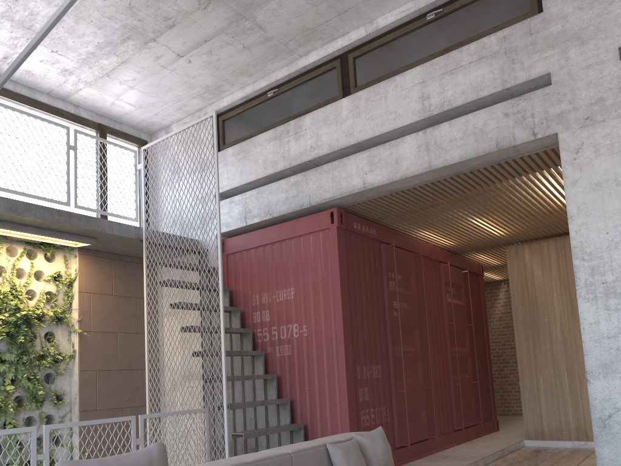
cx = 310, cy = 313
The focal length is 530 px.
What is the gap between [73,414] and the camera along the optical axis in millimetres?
6666

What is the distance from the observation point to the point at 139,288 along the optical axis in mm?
7513

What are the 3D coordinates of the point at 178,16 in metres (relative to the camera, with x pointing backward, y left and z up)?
(-5.62, 1.39, 3.14)

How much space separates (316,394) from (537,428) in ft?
13.5

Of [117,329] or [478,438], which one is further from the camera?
[478,438]

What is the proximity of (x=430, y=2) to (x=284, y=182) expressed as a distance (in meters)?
2.45

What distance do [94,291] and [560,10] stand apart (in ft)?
19.7

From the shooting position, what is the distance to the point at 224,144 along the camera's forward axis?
290 inches

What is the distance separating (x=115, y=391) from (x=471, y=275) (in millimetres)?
6280

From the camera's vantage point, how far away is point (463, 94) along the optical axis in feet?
17.0

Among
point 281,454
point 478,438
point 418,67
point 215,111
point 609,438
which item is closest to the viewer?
point 281,454

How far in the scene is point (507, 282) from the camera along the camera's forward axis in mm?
12584

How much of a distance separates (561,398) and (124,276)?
666cm

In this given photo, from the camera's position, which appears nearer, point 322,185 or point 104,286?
point 322,185

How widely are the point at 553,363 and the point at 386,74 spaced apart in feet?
16.5

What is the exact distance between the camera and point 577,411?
7.92 meters

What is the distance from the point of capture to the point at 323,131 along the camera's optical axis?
6194 mm

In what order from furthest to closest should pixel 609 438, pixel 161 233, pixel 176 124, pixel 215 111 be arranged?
pixel 176 124 → pixel 161 233 → pixel 215 111 → pixel 609 438

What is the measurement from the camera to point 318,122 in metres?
6.25

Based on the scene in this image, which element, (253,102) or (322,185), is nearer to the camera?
(322,185)

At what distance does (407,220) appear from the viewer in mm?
7071

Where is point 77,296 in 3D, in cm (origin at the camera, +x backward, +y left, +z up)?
(-678, 297, 21)

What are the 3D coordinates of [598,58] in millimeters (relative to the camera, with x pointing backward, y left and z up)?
(-4463, -2420, 2136)
